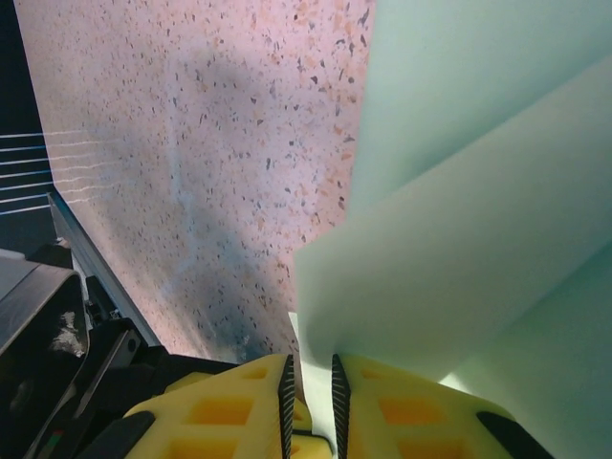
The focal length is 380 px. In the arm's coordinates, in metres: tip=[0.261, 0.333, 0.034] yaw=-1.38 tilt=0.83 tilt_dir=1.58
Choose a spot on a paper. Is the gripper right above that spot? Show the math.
Paper: pixel (422, 277)
Where the gripper would land: (342, 353)
Error right in the image ≈ 0.017 m
Error up in the image ≈ 0.026 m
Image right, in the arm's axes = (cos(yaw), sin(yaw)) = (cos(-1.38), sin(-1.38)) = (0.190, -0.982)
Image up, in the arm's axes = (-sin(yaw), cos(yaw)) = (0.982, 0.190)
Move = error right × image right + error up × image up = 0.017 × (0.190, -0.982) + 0.026 × (0.982, 0.190) = (0.029, -0.012) m
Goal = tip + move = (0.261, 0.333) + (0.029, -0.012) = (0.290, 0.321) m
Distance to move = √(0.029² + (-0.012)²) = 0.031 m
Lined up (within 0.02 m)? 0.031 ≥ 0.02, so no
